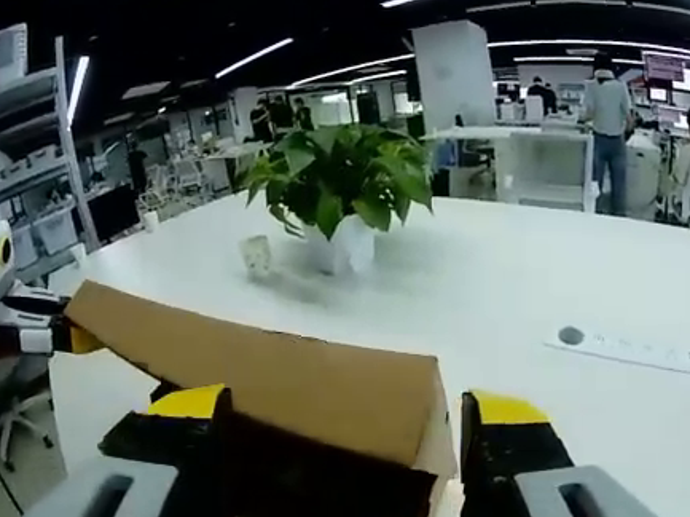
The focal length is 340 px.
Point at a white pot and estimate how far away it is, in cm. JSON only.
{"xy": [349, 252], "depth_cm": 67.7}
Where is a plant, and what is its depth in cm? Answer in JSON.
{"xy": [324, 176], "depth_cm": 58.9}
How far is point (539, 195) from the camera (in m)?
1.58
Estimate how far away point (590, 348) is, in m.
0.35
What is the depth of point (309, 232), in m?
0.68
